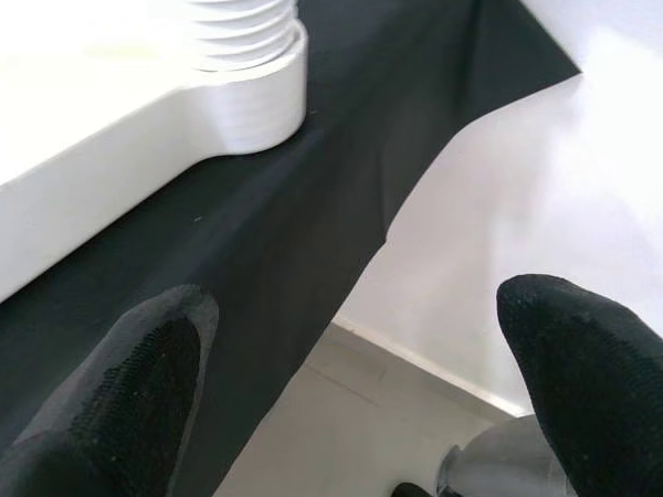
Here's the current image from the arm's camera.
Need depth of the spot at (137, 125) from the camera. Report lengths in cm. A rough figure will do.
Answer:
17 cm or so.
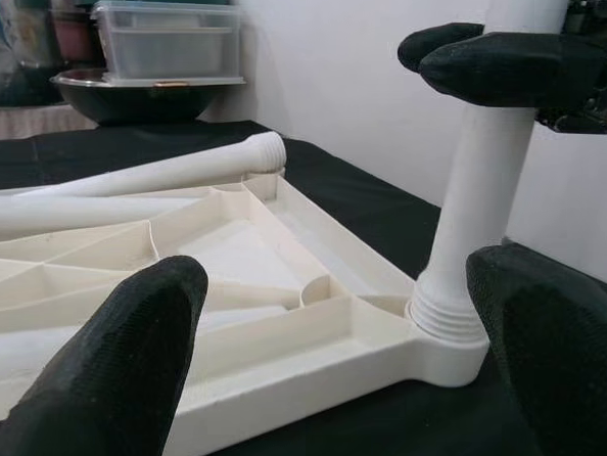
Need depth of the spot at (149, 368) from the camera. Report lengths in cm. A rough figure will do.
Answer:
7 cm or so.
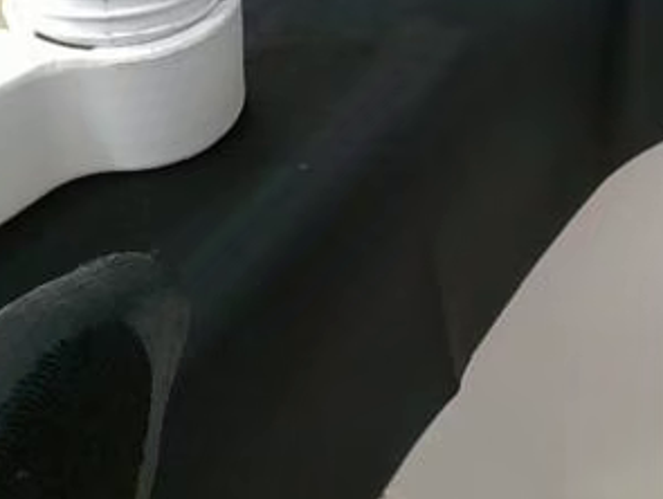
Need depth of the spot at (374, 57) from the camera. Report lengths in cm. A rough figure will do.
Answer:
31 cm or so.
